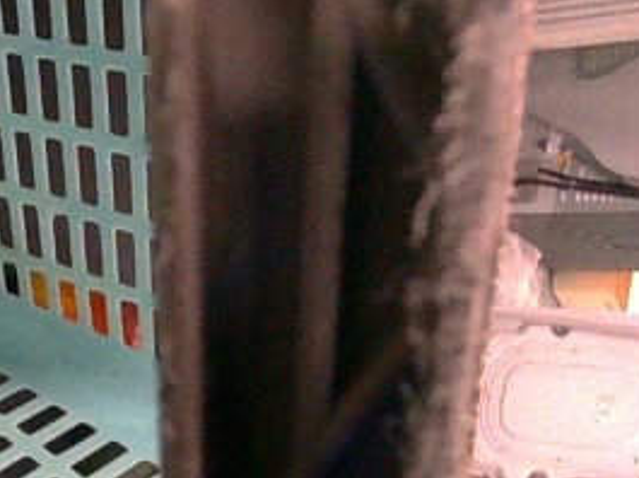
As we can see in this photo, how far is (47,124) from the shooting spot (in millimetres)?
308

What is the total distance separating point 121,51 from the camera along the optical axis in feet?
0.926

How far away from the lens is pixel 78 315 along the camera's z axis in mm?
328

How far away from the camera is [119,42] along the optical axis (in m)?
0.282

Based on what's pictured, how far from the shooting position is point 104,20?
0.281m

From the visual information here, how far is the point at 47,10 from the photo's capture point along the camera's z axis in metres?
0.291

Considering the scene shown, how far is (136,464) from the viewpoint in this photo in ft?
0.979
